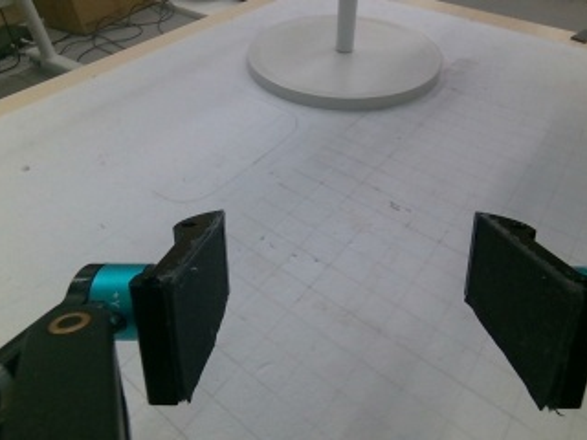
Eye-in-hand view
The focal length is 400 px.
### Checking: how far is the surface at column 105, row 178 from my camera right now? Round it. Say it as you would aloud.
thirty-one centimetres

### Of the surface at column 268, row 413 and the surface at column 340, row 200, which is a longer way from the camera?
the surface at column 340, row 200

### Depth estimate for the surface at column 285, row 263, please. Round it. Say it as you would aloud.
twenty-five centimetres

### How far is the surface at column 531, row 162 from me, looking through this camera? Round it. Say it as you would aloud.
thirty-one centimetres

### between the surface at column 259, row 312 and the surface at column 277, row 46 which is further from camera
the surface at column 277, row 46

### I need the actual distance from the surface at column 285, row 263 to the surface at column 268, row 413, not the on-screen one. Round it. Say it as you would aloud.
nine centimetres

